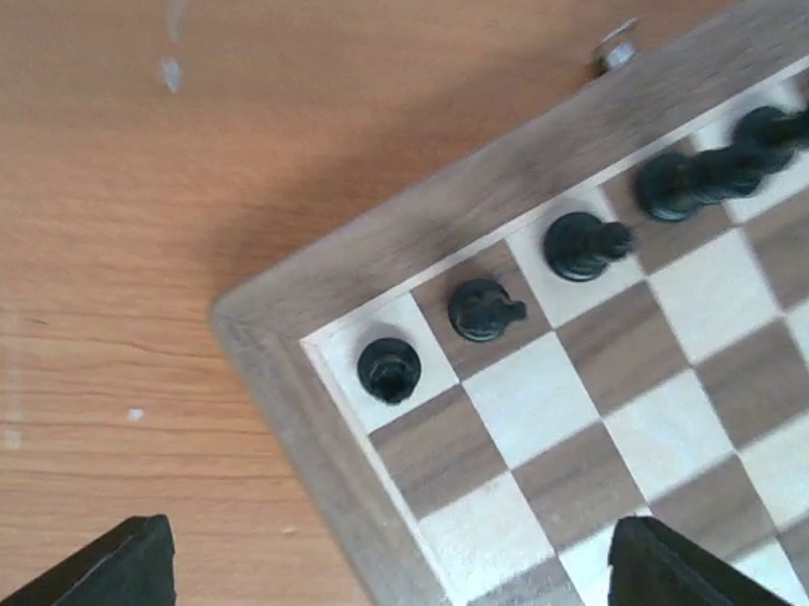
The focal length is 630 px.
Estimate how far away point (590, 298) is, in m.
0.180
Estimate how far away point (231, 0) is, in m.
0.192
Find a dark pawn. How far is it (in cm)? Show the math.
Pixel: (482, 310)
Edge pixels: (455, 328), (506, 291)
Apparent size = sqrt((506 - 455)^2 + (328 - 291)^2) = 63 px
Actual size ≈ 1.7 cm
Depth = focal length * actual size / apparent size = 630 * 1.7 / 63 = 17.0 cm
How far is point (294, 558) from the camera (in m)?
0.208
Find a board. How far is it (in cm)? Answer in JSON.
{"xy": [714, 389], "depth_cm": 18.3}
